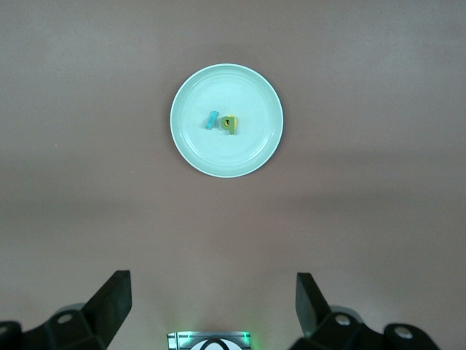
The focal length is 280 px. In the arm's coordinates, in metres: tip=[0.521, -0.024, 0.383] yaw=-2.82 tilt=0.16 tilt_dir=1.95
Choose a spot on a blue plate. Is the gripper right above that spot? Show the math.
Blue plate: pixel (235, 90)
Where the gripper would land: (225, 153)
Offset right in the picture ~ 0.020 m
Offset up in the picture ~ 0.113 m
Picture right, in the arm's axes = (cos(yaw), sin(yaw)) = (cos(-2.82), sin(-2.82)) = (-0.949, -0.316)
Picture up, in the arm's axes = (-sin(yaw), cos(yaw)) = (0.316, -0.949)
Move = offset right * picture right + offset up * picture up = 0.020 * (-0.949, -0.316) + 0.113 * (0.316, -0.949) = (0.017, -0.114) m
New position = tip + move = (0.521, -0.024) + (0.017, -0.114) = (0.538, -0.138) m
Distance to move = sqrt(0.017**2 + (-0.114)**2) = 0.115 m
Lined up (within 0.02 m)? 0.115 >= 0.02, so no
